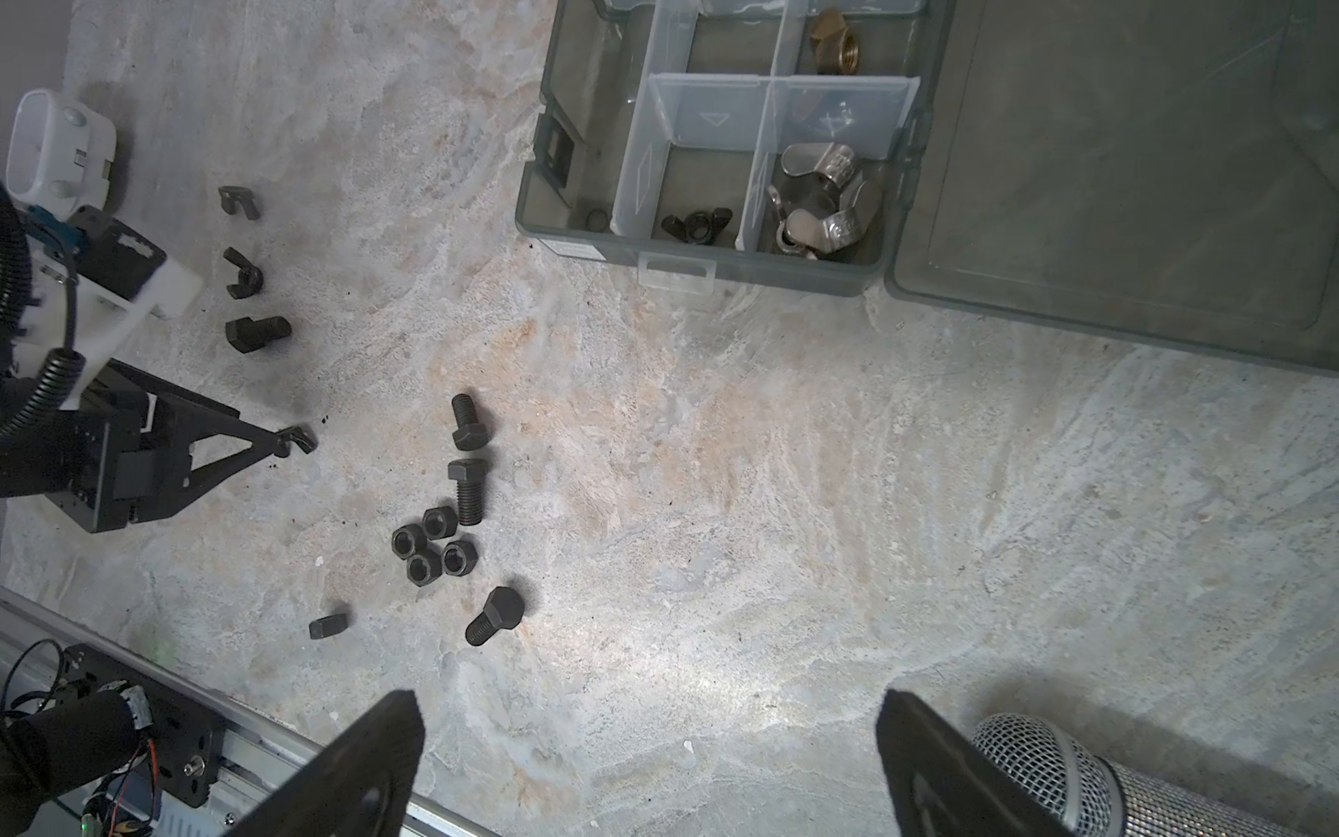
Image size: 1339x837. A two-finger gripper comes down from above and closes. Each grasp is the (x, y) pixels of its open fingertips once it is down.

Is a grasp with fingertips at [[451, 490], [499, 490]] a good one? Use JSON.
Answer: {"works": true}

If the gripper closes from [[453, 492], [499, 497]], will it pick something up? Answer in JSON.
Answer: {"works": true}

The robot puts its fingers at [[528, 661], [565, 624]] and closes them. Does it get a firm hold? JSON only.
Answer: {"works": false, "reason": "misses"}

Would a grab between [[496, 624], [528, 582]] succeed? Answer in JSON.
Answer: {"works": true}

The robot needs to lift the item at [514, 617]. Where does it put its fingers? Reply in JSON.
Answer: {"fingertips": [[492, 633], [535, 575]]}

